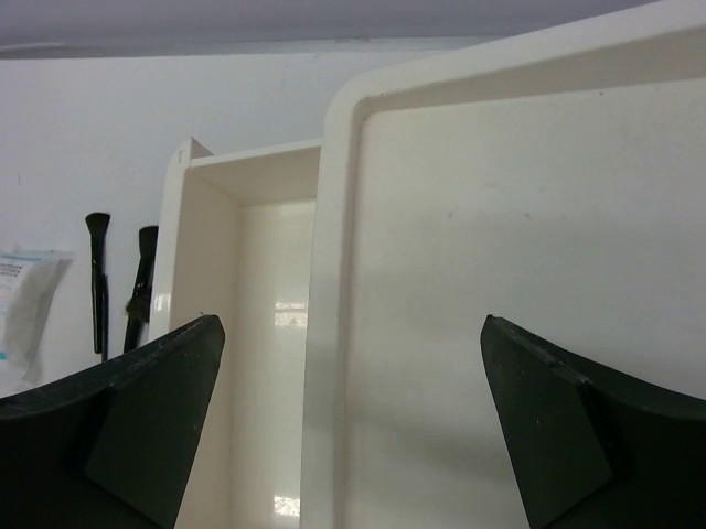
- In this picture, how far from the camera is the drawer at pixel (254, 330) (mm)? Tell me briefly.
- Looks like 287 millimetres.
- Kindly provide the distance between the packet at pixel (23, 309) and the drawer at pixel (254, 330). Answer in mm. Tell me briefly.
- Just about 395 millimetres.
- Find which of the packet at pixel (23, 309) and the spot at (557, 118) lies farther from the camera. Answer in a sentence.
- The packet at pixel (23, 309) is the farther one.
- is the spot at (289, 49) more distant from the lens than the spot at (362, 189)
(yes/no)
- Yes.
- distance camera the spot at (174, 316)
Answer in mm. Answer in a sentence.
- The spot at (174, 316) sits about 241 millimetres away.
